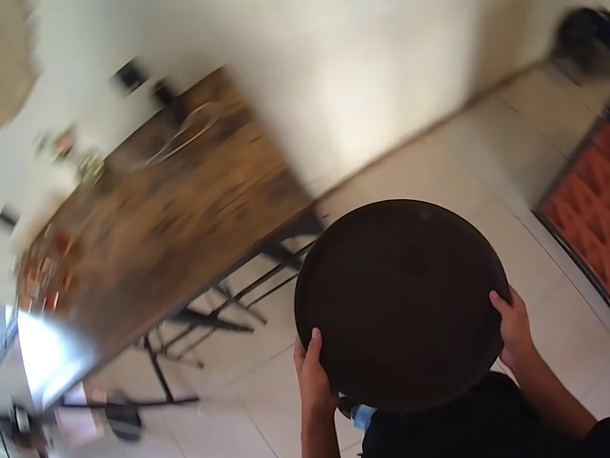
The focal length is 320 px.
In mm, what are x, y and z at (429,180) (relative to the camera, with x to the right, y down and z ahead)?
(649, -251, 1557)

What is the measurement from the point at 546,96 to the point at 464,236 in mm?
2087

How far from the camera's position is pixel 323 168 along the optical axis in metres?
1.650

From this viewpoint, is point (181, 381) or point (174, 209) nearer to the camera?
point (174, 209)

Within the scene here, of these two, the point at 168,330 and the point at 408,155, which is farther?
the point at 408,155

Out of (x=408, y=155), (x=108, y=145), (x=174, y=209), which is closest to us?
(x=174, y=209)

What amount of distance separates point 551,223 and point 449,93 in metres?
0.932

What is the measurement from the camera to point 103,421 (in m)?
1.505

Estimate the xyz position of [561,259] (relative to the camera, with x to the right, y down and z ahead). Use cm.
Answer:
(130.8, 18.6, 124.0)

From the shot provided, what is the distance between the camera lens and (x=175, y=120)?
32.34 inches

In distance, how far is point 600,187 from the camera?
34.24 inches

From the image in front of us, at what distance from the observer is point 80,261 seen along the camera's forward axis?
0.729 m

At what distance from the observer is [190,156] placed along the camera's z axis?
2.426ft

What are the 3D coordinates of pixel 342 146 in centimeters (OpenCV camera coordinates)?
(18.0, -40.9, 154.3)

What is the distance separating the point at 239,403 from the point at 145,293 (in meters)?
1.155

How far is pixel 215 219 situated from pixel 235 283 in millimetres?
973

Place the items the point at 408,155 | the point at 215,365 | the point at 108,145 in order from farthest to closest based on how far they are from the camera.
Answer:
the point at 408,155 → the point at 215,365 → the point at 108,145

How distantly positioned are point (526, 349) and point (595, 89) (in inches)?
88.51

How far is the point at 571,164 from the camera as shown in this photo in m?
0.984

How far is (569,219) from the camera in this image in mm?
1147

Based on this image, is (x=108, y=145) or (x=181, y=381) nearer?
(x=108, y=145)

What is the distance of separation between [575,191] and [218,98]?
1.476m

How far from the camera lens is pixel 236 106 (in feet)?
2.597
